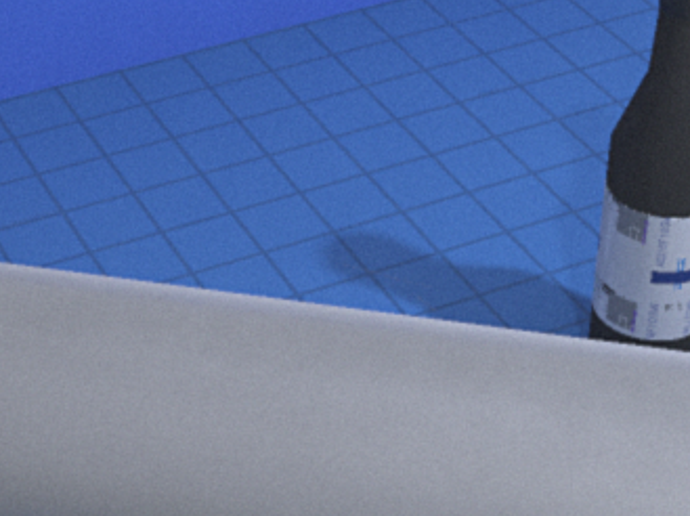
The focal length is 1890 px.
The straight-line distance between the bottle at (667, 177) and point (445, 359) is 696 millimetres.
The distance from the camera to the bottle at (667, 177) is 903 millimetres.
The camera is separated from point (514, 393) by 215 millimetres.
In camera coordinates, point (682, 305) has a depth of 949 millimetres.
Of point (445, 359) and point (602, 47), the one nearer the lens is point (445, 359).
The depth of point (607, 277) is 957 millimetres.
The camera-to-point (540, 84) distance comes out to 1233 millimetres.
